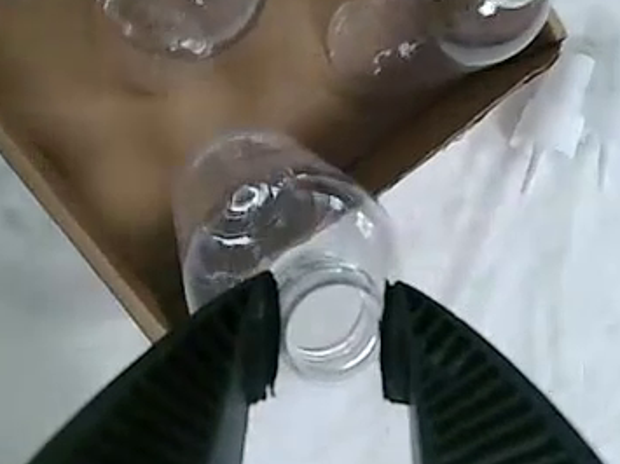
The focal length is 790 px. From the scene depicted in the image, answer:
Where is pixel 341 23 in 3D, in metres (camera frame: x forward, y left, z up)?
(0.272, -0.011, 0.072)

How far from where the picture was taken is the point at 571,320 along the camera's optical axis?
11.65 inches

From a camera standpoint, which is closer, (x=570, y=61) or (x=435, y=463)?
(x=435, y=463)

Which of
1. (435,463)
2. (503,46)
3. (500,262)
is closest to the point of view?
(435,463)

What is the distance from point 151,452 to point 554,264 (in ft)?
0.747

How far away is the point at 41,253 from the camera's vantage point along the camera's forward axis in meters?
0.265

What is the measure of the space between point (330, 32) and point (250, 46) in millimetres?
29

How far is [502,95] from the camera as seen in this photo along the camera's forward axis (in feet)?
0.835

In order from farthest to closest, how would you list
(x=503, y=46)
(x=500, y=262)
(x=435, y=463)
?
(x=500, y=262) > (x=503, y=46) > (x=435, y=463)

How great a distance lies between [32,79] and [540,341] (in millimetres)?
201

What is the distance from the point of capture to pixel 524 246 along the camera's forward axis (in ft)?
0.966

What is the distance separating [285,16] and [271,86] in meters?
0.025

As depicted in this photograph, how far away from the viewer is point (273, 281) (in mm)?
140

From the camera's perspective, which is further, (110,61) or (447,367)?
(110,61)

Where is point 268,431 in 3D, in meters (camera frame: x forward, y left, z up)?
(0.277, 0.014, -0.070)

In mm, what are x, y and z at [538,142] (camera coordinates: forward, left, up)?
(294, -87, 34)

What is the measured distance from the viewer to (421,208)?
290mm

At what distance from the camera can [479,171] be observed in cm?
29.3

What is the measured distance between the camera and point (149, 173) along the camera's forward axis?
0.903ft

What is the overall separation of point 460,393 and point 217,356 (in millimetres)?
36

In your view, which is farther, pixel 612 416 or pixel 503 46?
pixel 612 416

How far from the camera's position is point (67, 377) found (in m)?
0.268

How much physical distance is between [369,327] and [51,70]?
0.170 m
